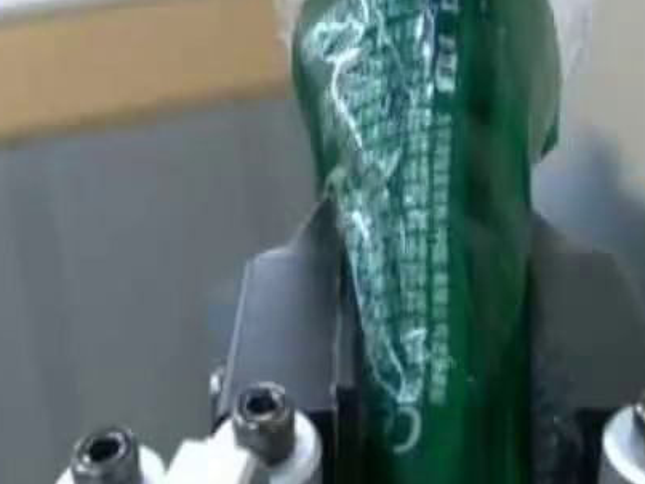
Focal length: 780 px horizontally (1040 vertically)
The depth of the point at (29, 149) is 1.69 m.
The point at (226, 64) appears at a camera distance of 1.79 m.
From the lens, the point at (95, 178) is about 1.77 m away.
